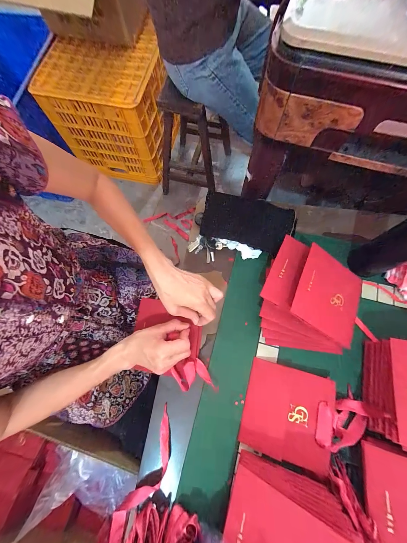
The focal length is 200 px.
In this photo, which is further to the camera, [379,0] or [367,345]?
[367,345]

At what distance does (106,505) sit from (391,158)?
917mm

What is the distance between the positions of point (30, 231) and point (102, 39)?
1.12m

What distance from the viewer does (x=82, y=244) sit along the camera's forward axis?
439 millimetres

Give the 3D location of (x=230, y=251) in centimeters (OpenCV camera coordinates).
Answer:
(6.1, -4.3, 44.0)

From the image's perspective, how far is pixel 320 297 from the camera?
0.34 metres

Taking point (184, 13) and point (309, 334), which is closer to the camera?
point (309, 334)

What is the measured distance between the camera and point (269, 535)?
24.3 cm

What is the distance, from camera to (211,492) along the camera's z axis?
302 mm

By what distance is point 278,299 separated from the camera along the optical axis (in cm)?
35.2

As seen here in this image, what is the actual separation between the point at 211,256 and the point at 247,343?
0.646ft

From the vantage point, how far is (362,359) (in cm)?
36.4

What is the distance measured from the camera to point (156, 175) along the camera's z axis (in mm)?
1050

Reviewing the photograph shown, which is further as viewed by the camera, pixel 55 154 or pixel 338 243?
pixel 338 243

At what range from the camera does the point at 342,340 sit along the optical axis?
34.3 centimetres

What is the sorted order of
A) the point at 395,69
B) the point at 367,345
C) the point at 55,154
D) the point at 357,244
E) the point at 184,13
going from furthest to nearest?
1. the point at 184,13
2. the point at 357,244
3. the point at 367,345
4. the point at 55,154
5. the point at 395,69

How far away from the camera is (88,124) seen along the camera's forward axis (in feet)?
2.82

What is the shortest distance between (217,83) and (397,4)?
0.48 meters

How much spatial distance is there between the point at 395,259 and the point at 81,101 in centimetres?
110.8

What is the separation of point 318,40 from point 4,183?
0.39 metres

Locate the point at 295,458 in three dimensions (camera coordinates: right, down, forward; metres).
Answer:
(0.148, 0.301, 0.304)

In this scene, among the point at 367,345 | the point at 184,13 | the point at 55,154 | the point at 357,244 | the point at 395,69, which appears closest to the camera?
the point at 395,69

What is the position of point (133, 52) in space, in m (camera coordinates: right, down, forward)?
(-0.279, -0.867, 0.809)
